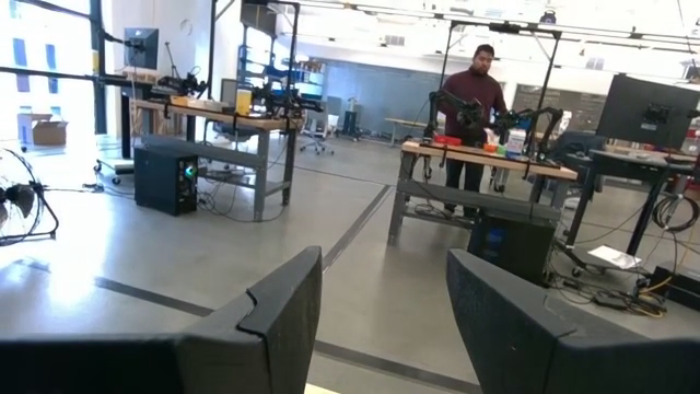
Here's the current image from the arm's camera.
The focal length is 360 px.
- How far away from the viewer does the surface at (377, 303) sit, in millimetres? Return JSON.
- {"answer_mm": 1938}
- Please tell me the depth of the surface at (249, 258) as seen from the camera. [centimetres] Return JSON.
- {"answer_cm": 222.8}
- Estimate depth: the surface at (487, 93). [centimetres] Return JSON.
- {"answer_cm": 273.5}
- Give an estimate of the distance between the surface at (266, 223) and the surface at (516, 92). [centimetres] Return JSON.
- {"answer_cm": 290.6}
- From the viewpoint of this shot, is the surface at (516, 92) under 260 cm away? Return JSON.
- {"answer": false}
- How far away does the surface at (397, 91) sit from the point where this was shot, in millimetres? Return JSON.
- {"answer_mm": 4832}
